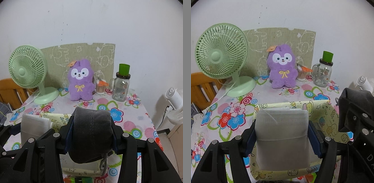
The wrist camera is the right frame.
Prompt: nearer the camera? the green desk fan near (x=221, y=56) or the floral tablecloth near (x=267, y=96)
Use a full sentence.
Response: Comparing the green desk fan near (x=221, y=56) with the floral tablecloth near (x=267, y=96), the nearer to the camera is the green desk fan.

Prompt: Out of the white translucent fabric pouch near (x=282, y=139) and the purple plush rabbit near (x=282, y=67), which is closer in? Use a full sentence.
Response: Of the white translucent fabric pouch near (x=282, y=139) and the purple plush rabbit near (x=282, y=67), the lower depth value goes to the white translucent fabric pouch.

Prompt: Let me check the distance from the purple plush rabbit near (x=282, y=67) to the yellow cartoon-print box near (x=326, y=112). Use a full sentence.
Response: The vector from the purple plush rabbit near (x=282, y=67) to the yellow cartoon-print box near (x=326, y=112) has a length of 26.3 cm.

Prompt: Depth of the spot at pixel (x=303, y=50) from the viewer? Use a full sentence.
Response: Along the camera's viewing axis, the spot at pixel (x=303, y=50) is 44.4 cm out.

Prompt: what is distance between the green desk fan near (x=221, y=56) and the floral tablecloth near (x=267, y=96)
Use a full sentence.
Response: The straight-line distance between the green desk fan near (x=221, y=56) and the floral tablecloth near (x=267, y=96) is 24.7 cm.

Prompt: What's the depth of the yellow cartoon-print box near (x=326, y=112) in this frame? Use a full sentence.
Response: The distance between the lens and the yellow cartoon-print box near (x=326, y=112) is 21.1 cm.

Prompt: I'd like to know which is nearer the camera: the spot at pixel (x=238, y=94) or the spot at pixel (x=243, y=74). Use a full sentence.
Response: Of the spot at pixel (x=238, y=94) and the spot at pixel (x=243, y=74), the camera is closer to the spot at pixel (x=238, y=94).

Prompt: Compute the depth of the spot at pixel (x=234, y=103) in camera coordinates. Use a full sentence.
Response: The camera depth at the spot at pixel (x=234, y=103) is 32.9 cm.

